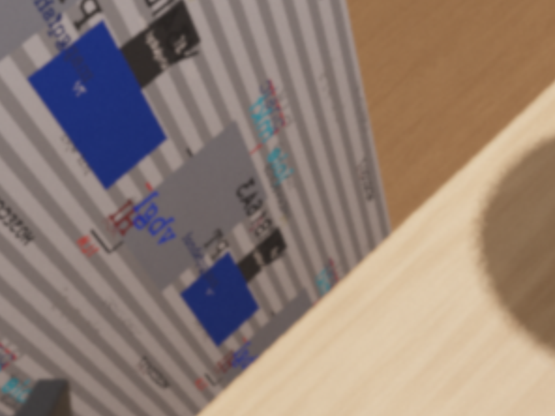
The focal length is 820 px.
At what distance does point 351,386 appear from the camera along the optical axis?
0.256 meters

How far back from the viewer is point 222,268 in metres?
0.873

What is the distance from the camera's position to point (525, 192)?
280mm

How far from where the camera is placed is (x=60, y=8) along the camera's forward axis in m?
0.565

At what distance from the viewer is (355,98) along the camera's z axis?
0.863 metres

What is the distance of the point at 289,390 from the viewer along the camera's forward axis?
0.260 m
